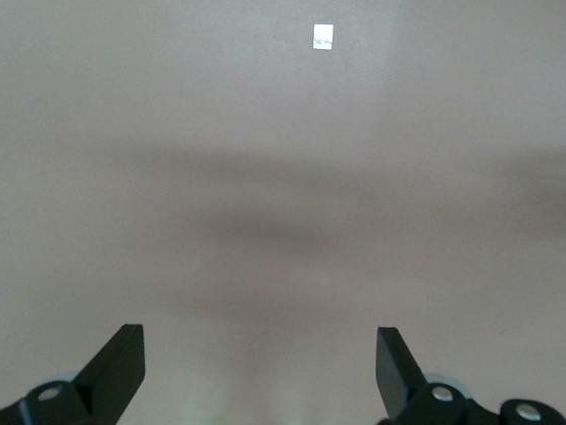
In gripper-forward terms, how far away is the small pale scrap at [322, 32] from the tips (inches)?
About 14.1 in

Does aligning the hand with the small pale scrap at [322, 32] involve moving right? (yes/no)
Yes

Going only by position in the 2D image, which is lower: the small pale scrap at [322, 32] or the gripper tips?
The gripper tips

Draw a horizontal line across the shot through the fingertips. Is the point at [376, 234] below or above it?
Above

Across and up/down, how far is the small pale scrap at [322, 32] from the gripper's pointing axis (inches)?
Right: 2.2 in; up: 8.8 in

